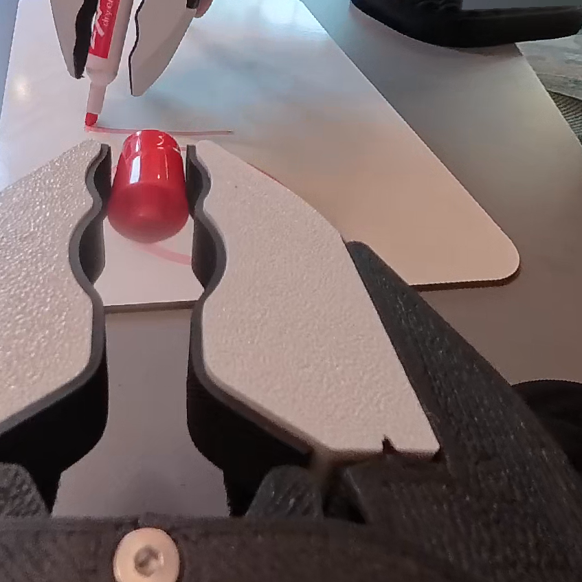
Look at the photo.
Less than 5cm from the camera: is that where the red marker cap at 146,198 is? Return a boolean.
false
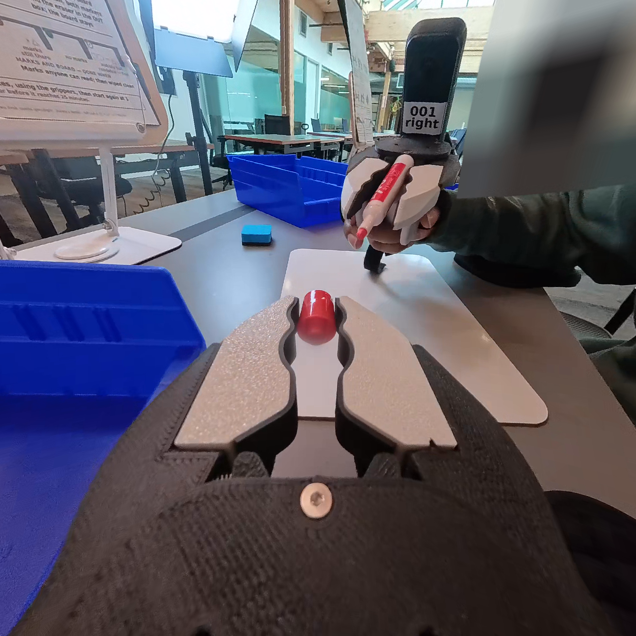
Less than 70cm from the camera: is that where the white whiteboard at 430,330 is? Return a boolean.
true
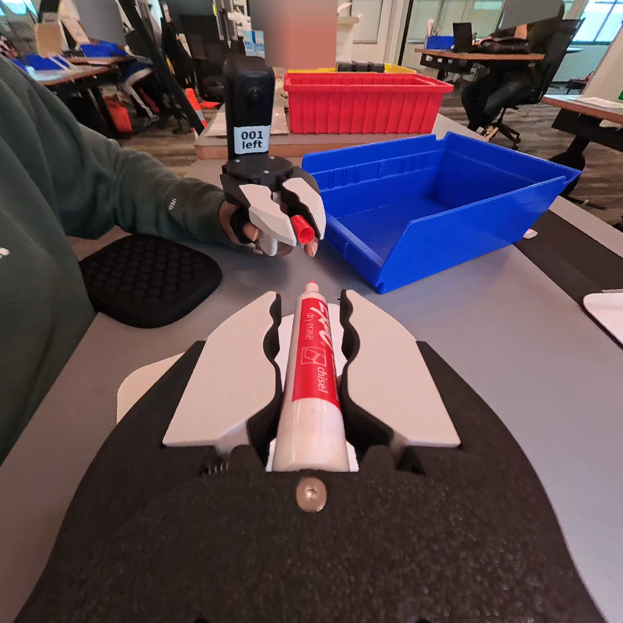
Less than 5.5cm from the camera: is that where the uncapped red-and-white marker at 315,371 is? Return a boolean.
false
